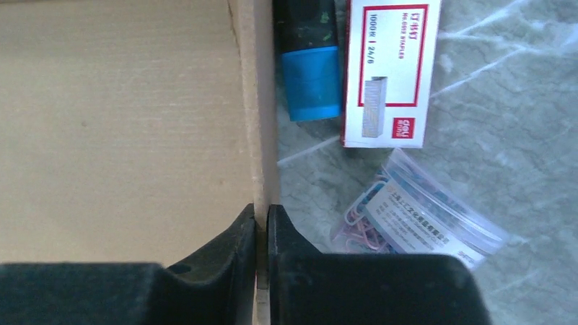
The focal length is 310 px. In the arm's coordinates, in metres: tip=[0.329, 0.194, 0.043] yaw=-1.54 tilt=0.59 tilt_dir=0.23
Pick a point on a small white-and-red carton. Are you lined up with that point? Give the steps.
Small white-and-red carton: at (392, 25)
Where the gripper would land: (275, 187)
Offset right in the picture ~ 0.055 m
Offset up in the picture ~ 0.082 m
Picture right, in the arm's axes = (cos(yaw), sin(yaw)) = (cos(-1.54), sin(-1.54)) = (0.031, -1.000)
Picture up, in the arm's axes = (-sin(yaw), cos(yaw)) = (1.000, 0.031)
Move = offset right * picture right + offset up * picture up = 0.055 * (0.031, -1.000) + 0.082 * (1.000, 0.031) = (0.084, -0.052) m
Target = tip + move = (0.329, 0.194) + (0.084, -0.052) = (0.413, 0.142) m
Distance to move = sqrt(0.084**2 + (-0.052)**2) = 0.099 m
Lined up (within 0.02 m)? 0.099 >= 0.02, so no
